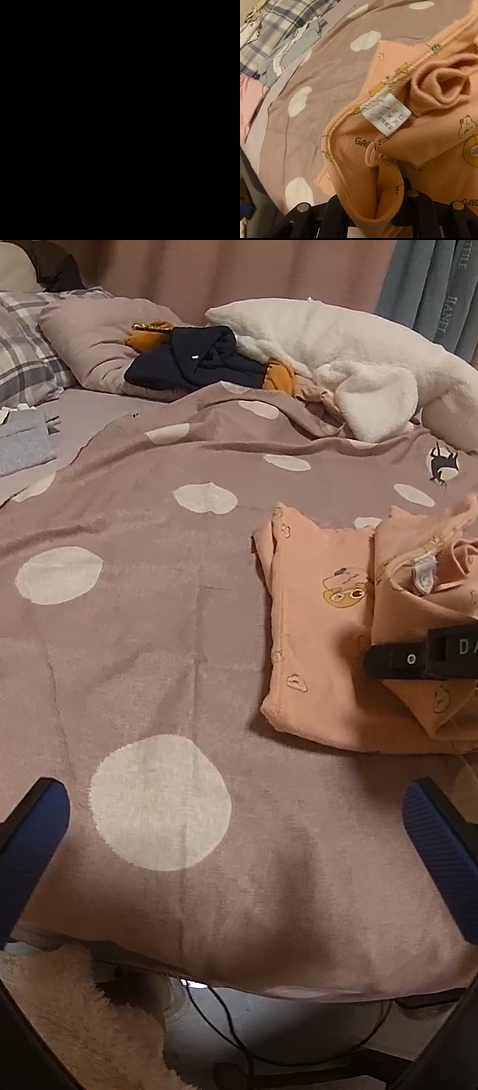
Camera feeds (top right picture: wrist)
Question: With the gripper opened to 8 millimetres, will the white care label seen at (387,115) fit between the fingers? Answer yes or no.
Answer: No

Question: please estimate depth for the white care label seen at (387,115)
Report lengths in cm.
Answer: About 8.0 centimetres

